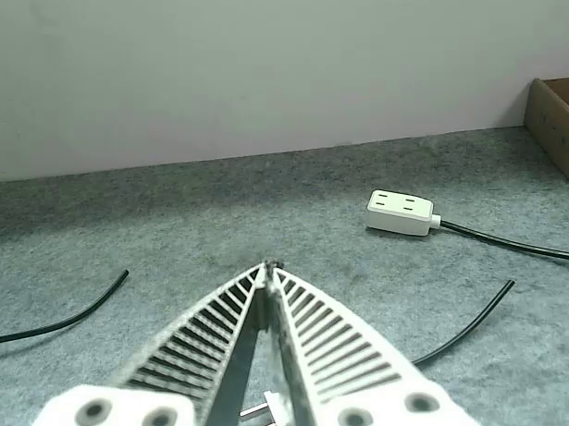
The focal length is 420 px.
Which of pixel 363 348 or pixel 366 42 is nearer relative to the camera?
pixel 363 348

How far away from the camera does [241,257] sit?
0.335 meters

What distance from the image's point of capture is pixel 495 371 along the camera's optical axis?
23.0 centimetres

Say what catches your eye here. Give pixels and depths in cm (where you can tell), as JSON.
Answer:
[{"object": "white two-prong plug", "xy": [278, 413]}, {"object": "white outlet socket", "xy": [402, 213], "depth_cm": 32.4}]

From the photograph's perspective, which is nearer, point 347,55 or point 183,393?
point 183,393

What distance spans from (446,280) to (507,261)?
0.047m

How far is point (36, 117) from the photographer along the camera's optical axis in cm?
45.3

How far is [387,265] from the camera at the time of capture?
1.006 ft

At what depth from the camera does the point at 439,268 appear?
299 mm

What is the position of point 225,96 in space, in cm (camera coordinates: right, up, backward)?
(-6.2, 12.2, -43.7)

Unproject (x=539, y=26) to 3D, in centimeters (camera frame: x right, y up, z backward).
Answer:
(24.1, 17.6, -39.5)

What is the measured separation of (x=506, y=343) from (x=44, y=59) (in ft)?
1.529

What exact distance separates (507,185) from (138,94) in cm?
36.9

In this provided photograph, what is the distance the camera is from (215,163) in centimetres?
47.4

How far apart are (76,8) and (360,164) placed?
309mm

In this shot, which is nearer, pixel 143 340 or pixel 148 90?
pixel 143 340

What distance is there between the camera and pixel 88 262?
0.354 metres

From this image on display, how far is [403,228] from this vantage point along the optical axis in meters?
0.328
